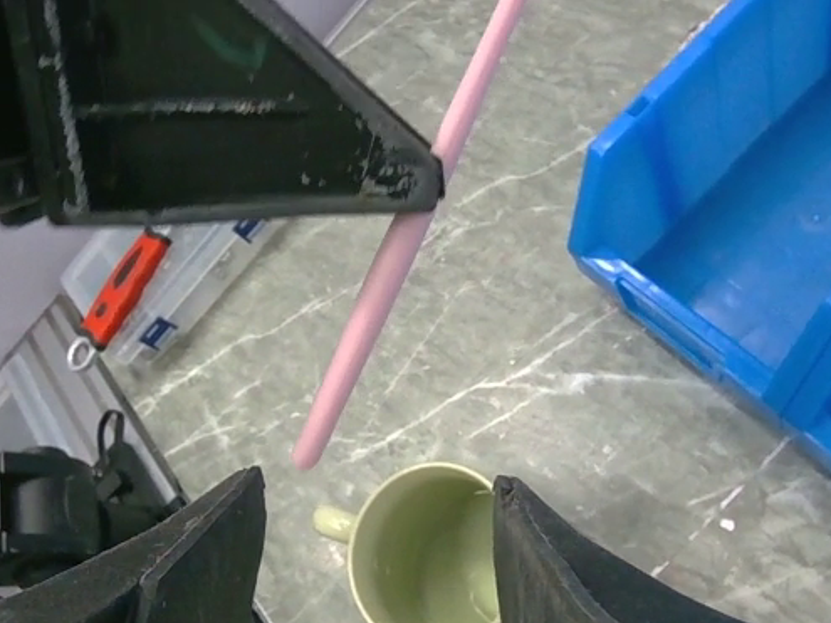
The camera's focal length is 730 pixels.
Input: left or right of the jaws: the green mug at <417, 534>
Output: right
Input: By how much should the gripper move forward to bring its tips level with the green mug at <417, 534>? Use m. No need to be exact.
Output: about 0.13 m
